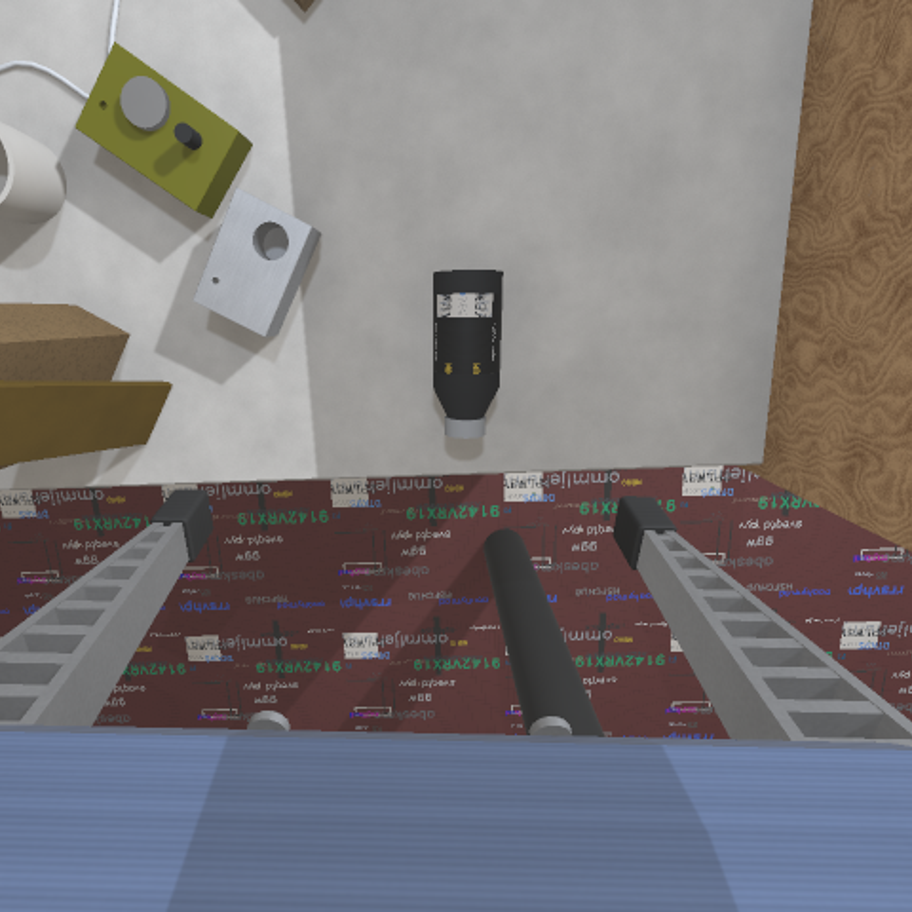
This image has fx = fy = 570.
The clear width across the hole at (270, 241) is 0.025 m.
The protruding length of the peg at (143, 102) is 0.006 m.
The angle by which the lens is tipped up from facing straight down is 14 deg.
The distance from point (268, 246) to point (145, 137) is 0.099 m.
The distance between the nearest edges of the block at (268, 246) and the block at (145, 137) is 0.017 m.
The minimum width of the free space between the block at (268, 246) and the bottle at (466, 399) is 0.086 m.
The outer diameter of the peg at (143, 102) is 0.029 m.
